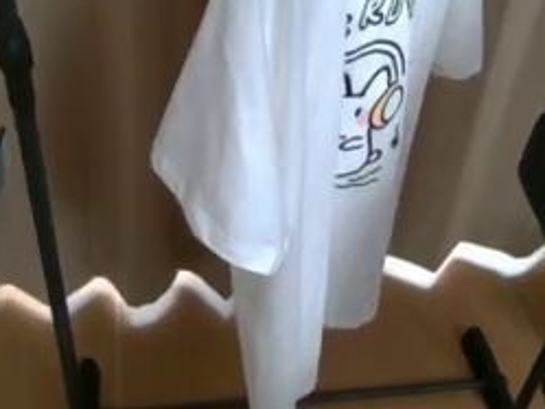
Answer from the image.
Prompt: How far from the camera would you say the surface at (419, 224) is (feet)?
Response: 5.0

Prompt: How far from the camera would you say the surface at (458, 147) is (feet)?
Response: 4.5

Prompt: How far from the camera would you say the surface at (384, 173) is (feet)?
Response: 2.9

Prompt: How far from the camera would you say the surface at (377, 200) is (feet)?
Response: 2.9

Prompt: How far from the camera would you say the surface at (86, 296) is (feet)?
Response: 4.9

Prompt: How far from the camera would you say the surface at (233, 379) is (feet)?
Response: 4.5

